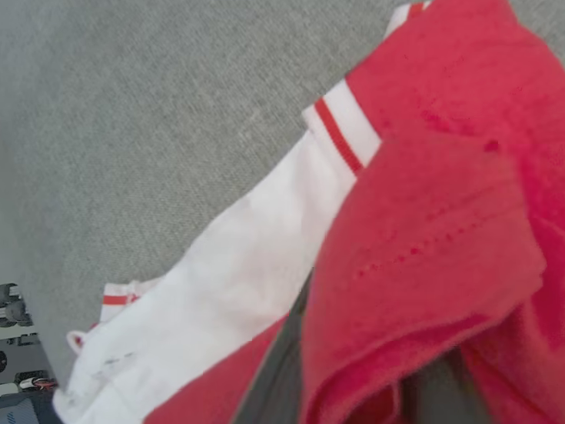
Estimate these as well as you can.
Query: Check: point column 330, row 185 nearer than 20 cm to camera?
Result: Yes
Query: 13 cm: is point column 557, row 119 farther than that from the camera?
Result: No
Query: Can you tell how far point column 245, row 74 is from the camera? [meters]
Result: ~0.144 m
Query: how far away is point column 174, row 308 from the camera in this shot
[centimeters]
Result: ~12.5 cm
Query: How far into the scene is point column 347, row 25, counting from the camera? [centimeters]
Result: ~12.7 cm
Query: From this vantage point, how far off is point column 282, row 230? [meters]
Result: ~0.113 m
